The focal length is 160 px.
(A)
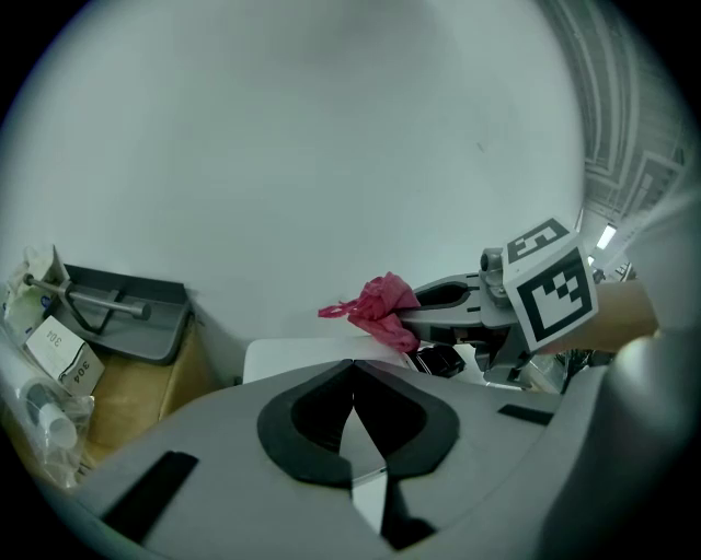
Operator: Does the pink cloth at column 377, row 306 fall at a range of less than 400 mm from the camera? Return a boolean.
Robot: true
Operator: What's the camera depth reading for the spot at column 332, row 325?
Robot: approx. 295 mm
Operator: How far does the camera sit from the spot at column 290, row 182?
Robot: approx. 165 mm
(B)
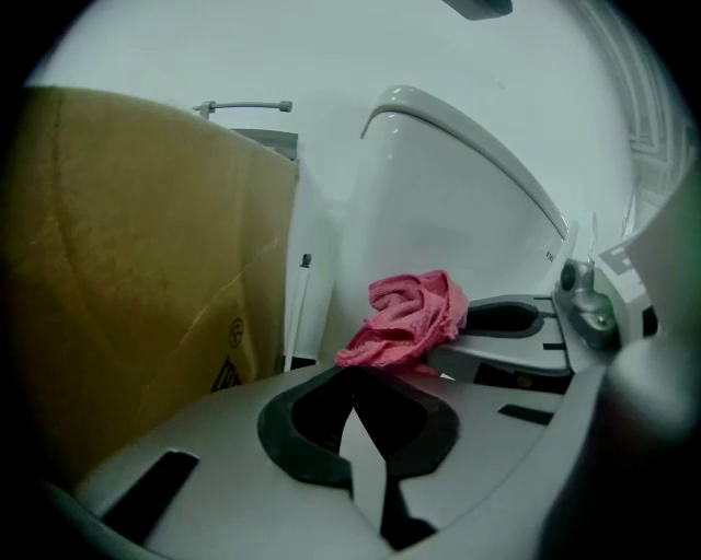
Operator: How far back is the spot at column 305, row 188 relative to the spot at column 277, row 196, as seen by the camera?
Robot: approx. 86 mm
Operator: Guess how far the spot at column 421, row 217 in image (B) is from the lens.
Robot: approx. 135 mm
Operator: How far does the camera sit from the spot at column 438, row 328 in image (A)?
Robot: approx. 140 mm
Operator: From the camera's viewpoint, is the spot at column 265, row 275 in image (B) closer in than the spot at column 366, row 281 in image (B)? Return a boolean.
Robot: false
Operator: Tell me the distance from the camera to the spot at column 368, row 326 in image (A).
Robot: approx. 166 mm
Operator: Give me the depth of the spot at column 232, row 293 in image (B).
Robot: approx. 144 mm
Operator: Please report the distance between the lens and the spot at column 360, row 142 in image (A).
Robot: approx. 165 mm
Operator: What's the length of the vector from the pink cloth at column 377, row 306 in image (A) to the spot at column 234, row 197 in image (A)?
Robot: approx. 196 mm
